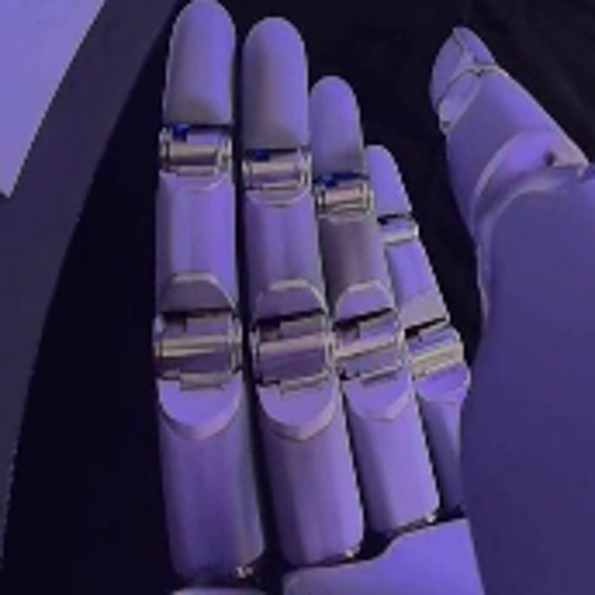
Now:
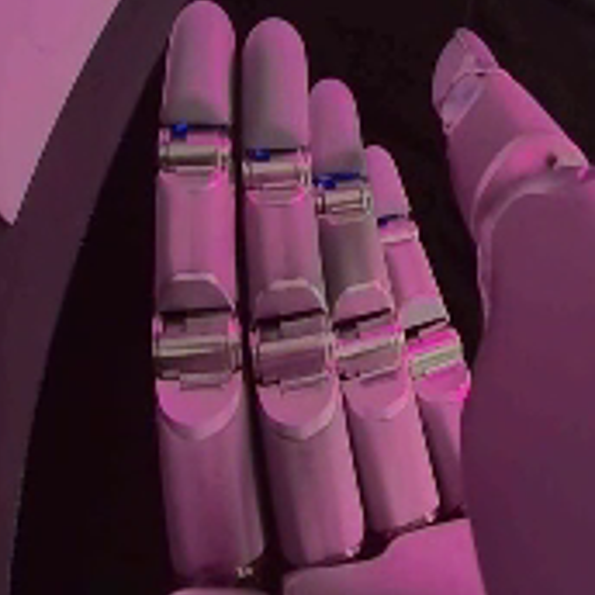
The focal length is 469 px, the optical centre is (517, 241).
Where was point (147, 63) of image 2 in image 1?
[147, 39]
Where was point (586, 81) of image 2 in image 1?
[586, 74]
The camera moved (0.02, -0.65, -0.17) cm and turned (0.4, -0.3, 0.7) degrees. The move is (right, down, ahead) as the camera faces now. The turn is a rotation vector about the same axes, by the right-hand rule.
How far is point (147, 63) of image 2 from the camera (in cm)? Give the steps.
In image 1: (147, 39)
Lens distortion: too large to triangulate
Estimated depth ≈ 28.9 cm
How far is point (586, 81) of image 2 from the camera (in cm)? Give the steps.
In image 1: (586, 74)
Lens distortion: too large to triangulate
Estimated depth ≈ 99.0 cm
